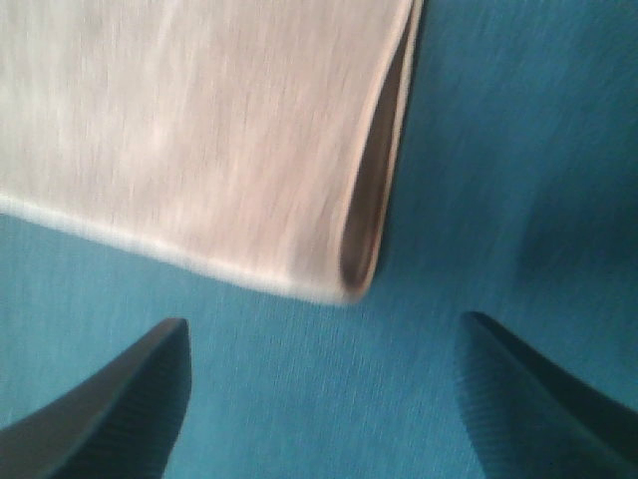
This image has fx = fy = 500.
**Question:** offset fingertips→the towel at pixel [213, 139], gripper frame, all three axes
Round it. Write numbers in words.
**Answer:** One inch left, one inch up, three inches forward.

